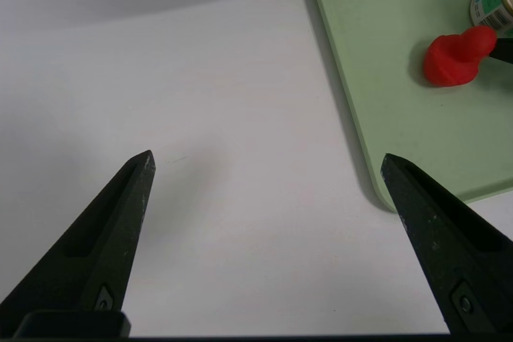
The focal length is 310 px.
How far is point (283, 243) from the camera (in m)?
0.242
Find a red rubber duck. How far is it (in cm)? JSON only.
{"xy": [456, 53], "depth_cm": 24.8}
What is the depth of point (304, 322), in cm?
23.6
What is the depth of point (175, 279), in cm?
23.2
